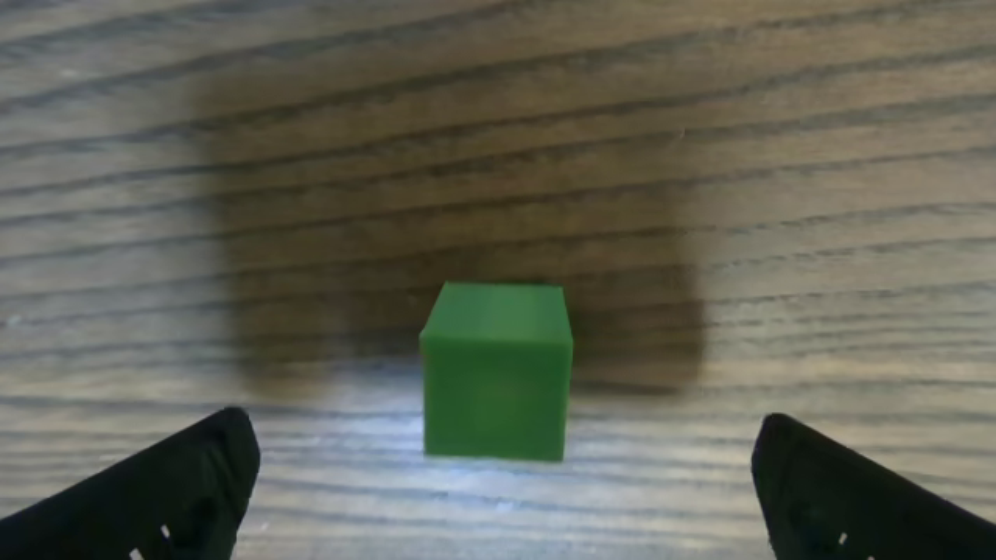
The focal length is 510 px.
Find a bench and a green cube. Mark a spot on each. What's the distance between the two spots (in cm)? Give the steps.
Bench: pixel (810, 185), depth ≈ 10.4 cm
Green cube: pixel (497, 371), depth ≈ 8.9 cm
Gap in the image plane ≈ 7.4 cm
Depth gap = 10.4 - 8.9 = 1.5 cm
Distance = sqrt(gap in the image plane^2 + depth gap^2) = sqrt(7.4^2 + 1.5^2) = 7.6 cm
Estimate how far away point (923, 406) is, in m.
0.121
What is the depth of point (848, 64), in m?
0.097
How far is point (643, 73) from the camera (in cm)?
9.8
